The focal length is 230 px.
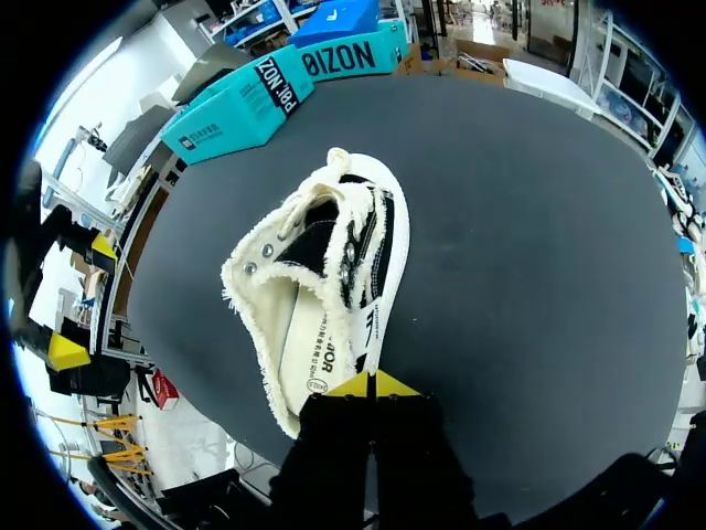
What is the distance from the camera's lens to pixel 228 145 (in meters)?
0.355

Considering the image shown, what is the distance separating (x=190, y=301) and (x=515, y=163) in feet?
1.606

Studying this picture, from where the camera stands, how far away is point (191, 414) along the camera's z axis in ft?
3.504

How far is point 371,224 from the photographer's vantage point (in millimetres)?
167

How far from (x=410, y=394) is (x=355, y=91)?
51.4cm

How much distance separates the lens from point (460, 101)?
0.936 feet

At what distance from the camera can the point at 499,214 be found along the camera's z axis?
20.8 centimetres

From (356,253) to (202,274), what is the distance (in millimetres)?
272

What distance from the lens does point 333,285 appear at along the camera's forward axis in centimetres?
11.1

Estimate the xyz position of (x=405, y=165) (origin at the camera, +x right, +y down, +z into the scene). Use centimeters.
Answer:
(4.6, -14.1, 25.4)

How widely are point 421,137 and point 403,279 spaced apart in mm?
207

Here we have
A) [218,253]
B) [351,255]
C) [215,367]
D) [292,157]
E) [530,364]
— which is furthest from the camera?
[292,157]

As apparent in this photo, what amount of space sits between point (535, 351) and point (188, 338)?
16.44 inches

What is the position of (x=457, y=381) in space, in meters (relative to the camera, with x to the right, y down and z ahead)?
(0.075, 0.084, 0.171)

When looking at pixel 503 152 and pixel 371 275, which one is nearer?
pixel 371 275

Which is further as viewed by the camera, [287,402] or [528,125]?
[528,125]

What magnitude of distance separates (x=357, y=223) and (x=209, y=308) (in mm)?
245

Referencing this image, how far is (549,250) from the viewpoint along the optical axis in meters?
0.183

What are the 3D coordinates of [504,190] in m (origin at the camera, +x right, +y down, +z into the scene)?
(0.155, -0.103, 0.215)

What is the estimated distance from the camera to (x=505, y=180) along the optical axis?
219mm

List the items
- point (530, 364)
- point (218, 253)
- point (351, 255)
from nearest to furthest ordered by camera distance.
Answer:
point (351, 255)
point (530, 364)
point (218, 253)

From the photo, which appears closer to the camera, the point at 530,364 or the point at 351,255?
the point at 351,255

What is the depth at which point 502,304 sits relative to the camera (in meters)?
0.182
